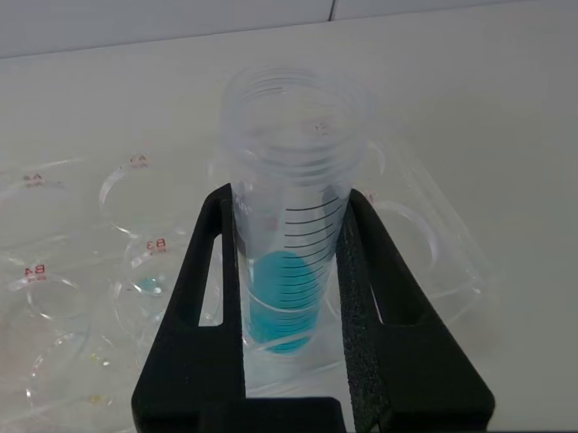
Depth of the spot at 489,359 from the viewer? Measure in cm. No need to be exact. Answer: About 21 centimeters.
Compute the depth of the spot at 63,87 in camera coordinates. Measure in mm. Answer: I'd estimate 264 millimeters.
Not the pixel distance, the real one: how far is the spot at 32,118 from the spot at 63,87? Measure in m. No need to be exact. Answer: The distance is about 0.03 meters.
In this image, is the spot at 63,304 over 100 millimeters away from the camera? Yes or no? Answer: yes
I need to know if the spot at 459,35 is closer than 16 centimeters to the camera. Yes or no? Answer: no
